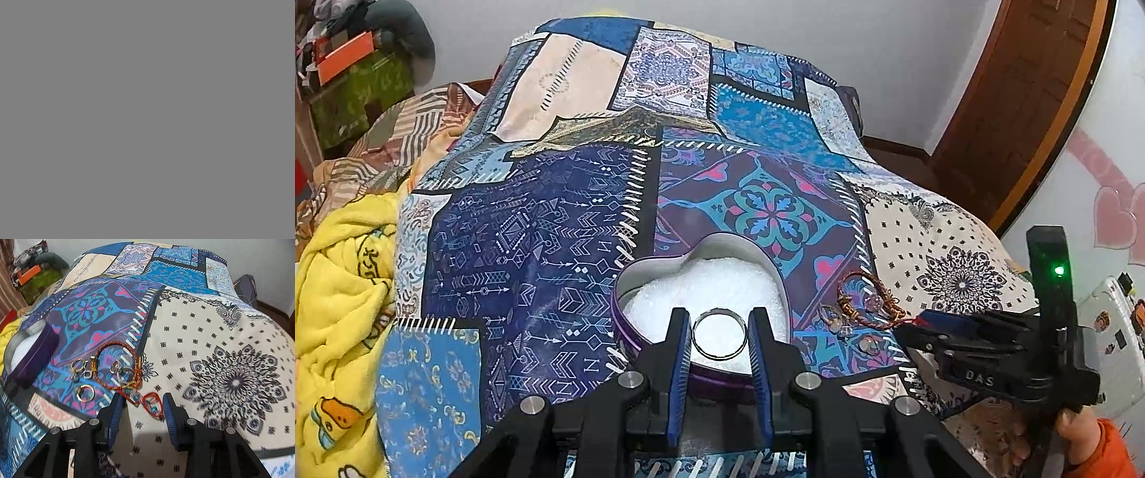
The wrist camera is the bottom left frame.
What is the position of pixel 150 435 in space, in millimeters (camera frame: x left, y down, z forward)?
(-3, 67, 102)

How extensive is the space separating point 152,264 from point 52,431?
566 mm

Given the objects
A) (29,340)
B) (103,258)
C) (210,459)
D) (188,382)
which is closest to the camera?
(210,459)

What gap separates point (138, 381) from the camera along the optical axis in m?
0.134

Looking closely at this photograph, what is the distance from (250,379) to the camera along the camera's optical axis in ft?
0.310

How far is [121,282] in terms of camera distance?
22.2 cm

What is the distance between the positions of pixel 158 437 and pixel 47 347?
0.565 feet

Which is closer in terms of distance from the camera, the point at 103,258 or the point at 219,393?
the point at 219,393

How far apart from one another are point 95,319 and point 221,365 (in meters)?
0.168

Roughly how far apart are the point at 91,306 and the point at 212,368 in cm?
18.7

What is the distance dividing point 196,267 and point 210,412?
0.551 meters

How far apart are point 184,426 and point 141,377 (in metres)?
0.077

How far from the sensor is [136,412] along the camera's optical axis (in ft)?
0.376

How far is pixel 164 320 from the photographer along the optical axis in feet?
0.538

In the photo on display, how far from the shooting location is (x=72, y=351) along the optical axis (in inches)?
6.10

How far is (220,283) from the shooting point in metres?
0.384

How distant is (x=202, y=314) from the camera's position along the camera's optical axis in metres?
0.160

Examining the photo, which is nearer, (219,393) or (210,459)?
(210,459)

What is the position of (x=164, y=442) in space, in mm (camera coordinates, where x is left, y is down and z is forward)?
(-15, 72, 97)

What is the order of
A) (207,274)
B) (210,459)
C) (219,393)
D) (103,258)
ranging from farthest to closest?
1. (103,258)
2. (207,274)
3. (219,393)
4. (210,459)

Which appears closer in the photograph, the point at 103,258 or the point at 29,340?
the point at 29,340

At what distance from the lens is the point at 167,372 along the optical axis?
0.141 meters

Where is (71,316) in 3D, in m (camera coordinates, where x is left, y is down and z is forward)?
(0.121, -0.069, 0.181)
